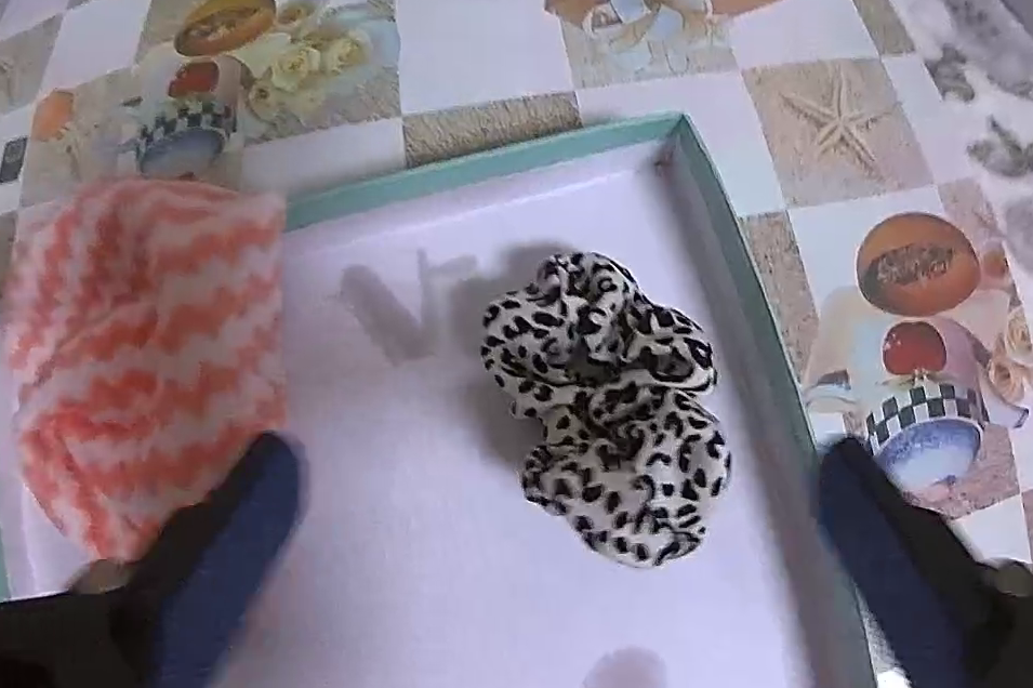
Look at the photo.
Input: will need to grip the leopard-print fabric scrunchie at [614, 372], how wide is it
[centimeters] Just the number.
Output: 4.9
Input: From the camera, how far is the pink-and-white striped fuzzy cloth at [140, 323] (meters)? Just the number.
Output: 0.184
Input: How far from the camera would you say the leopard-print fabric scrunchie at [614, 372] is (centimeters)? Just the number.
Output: 18.1
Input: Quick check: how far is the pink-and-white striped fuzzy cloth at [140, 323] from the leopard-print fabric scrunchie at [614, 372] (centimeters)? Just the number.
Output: 15.0
